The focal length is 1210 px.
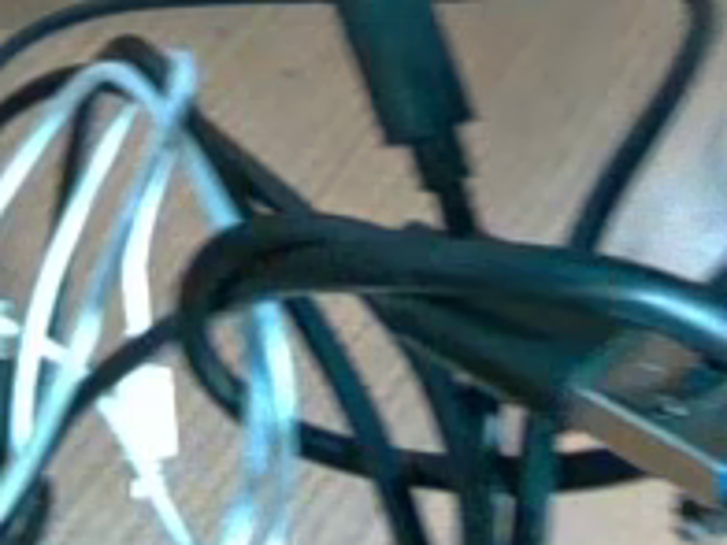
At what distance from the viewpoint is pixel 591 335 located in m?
0.112

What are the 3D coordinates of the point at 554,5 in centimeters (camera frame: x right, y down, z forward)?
(6.1, -8.8, 40.5)

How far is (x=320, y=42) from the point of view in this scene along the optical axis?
0.342 m

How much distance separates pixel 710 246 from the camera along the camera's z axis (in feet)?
1.383

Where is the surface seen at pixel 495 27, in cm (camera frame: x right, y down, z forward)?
(4.0, -7.7, 38.6)

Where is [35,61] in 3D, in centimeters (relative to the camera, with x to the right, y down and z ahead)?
(-8.1, -5.2, 28.6)

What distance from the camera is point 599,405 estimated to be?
11.3 centimetres

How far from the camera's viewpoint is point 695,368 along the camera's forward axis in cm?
11.1

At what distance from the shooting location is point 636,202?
40.4cm

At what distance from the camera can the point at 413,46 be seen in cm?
13.9

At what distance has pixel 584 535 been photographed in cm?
35.7

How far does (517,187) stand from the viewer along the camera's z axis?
37.5 centimetres
